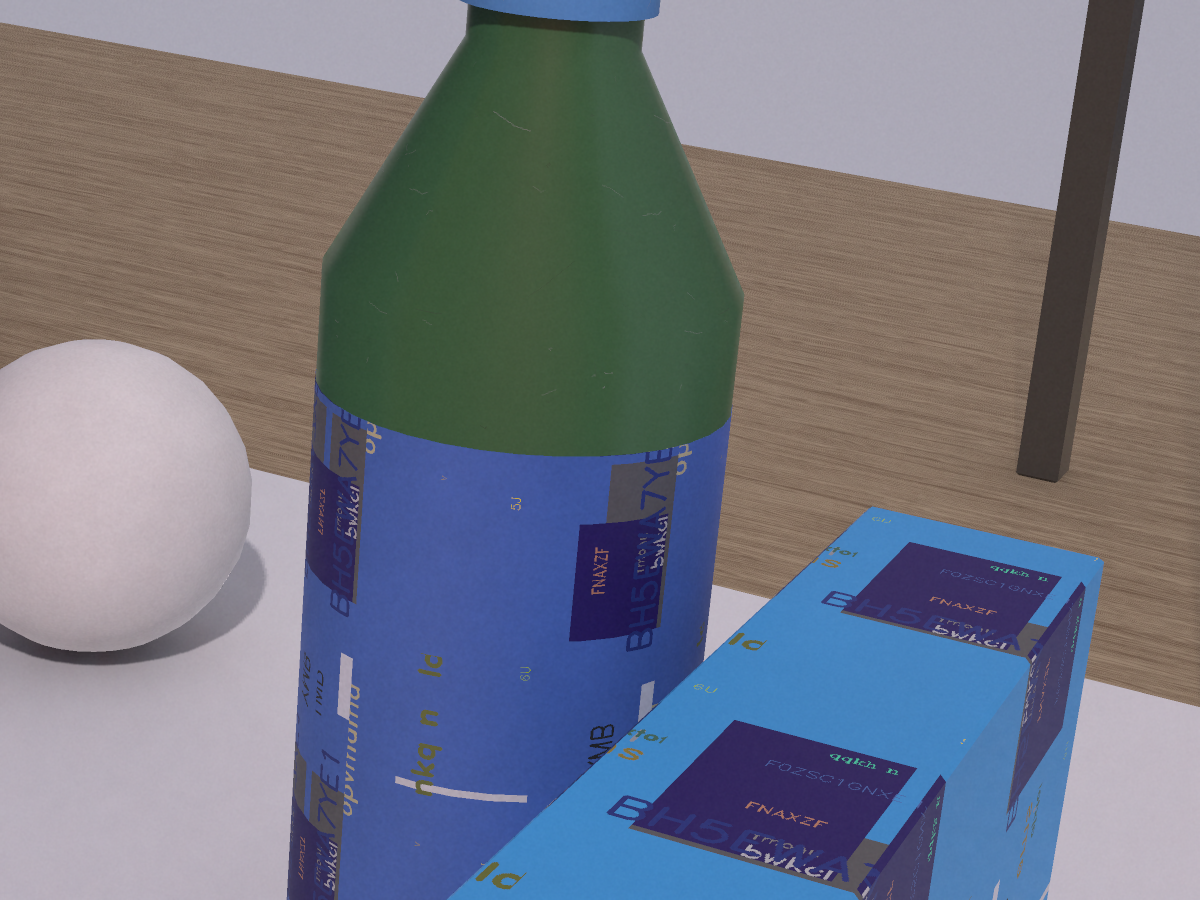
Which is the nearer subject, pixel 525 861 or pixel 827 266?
pixel 525 861

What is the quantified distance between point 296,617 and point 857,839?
292 millimetres

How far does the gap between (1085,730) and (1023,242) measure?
416.1 cm

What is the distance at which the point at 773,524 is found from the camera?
296.6 cm

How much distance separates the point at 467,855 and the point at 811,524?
103.79 inches

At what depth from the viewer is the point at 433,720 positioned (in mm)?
352

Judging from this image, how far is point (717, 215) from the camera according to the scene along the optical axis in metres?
4.580

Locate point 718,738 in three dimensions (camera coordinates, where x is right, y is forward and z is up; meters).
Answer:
(0.014, 0.290, -0.035)

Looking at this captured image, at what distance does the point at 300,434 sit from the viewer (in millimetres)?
3129

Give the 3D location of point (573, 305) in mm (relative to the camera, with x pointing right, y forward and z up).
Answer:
(-4, 333, 20)

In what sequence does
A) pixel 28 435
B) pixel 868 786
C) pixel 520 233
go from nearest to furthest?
1. pixel 868 786
2. pixel 520 233
3. pixel 28 435

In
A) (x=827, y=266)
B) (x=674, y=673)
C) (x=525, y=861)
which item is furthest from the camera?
(x=827, y=266)

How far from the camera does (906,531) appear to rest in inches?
14.44

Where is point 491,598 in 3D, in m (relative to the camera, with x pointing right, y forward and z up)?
(-0.016, 0.344, -0.021)

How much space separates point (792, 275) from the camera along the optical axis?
13.725ft

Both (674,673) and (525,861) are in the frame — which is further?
(674,673)

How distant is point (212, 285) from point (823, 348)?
3.184 ft

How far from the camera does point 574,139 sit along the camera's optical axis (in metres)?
0.337

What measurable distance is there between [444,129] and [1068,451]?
2.972m

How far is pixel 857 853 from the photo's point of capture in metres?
0.265

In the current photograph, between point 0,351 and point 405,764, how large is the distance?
3110 millimetres

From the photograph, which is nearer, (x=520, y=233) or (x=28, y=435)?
(x=520, y=233)

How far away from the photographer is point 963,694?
12.19 inches
